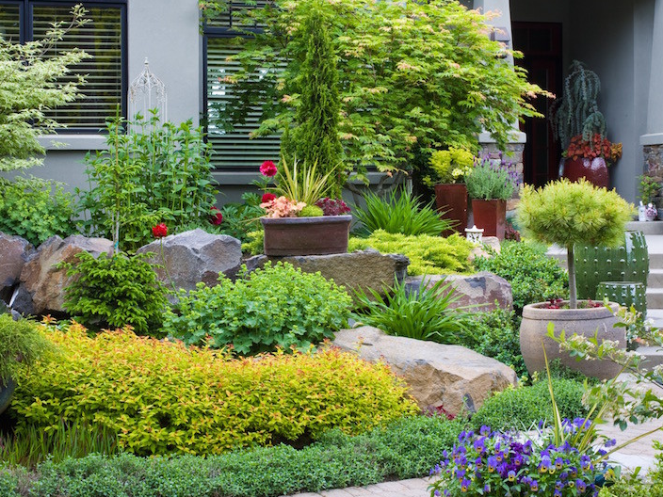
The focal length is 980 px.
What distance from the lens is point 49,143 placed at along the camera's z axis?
10499mm

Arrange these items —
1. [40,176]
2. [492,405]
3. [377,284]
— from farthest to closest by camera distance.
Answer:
1. [40,176]
2. [377,284]
3. [492,405]

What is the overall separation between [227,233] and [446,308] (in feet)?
10.2

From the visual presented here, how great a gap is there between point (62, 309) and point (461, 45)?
5.87 meters

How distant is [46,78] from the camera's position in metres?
10.5

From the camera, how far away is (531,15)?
15.6 m

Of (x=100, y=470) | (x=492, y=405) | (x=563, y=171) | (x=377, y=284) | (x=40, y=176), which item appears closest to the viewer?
(x=100, y=470)

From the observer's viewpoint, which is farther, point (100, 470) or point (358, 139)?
point (358, 139)

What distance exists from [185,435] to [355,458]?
0.96 m

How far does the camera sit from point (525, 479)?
11.5ft

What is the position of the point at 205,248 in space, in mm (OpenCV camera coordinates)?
(-1067, -4, 8352)

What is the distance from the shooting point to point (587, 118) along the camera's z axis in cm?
1449

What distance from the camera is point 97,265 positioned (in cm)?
714

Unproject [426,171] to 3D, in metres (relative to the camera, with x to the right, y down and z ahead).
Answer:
(1.10, -0.89, 11.38)

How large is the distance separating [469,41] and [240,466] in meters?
7.48

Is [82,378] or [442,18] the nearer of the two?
[82,378]

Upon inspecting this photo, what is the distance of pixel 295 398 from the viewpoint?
18.6ft

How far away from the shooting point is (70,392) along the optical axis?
583 cm

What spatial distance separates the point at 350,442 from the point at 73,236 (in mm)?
3804

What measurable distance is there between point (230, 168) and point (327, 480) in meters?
7.70

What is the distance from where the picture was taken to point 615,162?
1464 cm

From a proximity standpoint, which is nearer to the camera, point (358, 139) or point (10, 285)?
point (10, 285)

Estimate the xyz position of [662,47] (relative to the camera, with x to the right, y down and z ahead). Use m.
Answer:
(4.56, -2.77, 13.41)
